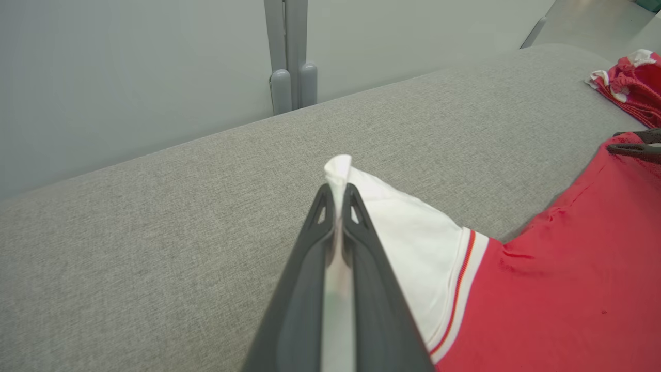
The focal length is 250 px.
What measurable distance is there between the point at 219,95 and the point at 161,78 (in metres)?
0.095

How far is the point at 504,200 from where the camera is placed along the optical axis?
0.203 meters

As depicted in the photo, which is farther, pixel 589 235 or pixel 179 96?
pixel 179 96

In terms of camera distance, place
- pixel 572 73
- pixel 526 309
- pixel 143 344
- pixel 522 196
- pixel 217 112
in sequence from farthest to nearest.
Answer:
pixel 217 112
pixel 572 73
pixel 522 196
pixel 526 309
pixel 143 344

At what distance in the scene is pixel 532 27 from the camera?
880mm

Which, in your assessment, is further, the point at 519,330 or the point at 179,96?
the point at 179,96

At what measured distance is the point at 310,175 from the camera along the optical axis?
0.668 feet

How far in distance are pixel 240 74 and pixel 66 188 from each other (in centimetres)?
33.4

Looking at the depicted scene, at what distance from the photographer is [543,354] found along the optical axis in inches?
5.33

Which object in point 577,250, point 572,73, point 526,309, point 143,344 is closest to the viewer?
point 143,344

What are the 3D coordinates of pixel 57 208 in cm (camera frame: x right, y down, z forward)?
(-20.5, 2.4, 17.7)

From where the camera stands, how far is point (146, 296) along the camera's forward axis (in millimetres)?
143

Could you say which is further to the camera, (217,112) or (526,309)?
(217,112)

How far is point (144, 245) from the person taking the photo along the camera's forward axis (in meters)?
0.161

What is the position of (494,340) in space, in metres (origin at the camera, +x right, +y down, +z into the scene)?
(0.094, 0.093, 0.139)

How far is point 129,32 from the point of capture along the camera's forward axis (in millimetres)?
328

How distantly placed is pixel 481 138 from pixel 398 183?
0.360 feet

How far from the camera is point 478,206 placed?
0.647ft

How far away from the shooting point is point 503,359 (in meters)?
0.133

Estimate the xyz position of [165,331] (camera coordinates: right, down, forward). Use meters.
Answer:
(-0.092, 0.085, 0.134)

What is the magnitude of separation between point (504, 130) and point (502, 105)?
0.163ft

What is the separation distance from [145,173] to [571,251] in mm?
335

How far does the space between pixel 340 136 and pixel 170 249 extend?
0.162 meters
